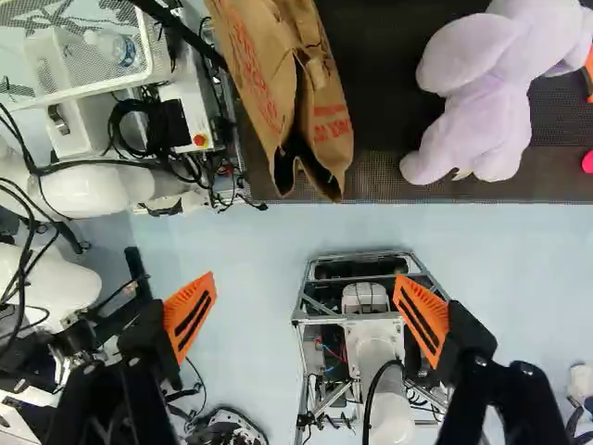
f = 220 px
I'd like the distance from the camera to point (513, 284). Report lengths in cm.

Around 112.0 centimetres.

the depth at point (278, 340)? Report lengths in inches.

About 59.2 inches.

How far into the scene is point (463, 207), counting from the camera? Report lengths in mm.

The camera is 1049 millimetres from point (463, 207).

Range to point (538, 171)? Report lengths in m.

About 0.445 metres from the camera.

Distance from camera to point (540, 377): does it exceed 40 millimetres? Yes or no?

Yes

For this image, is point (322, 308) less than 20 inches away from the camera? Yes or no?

No

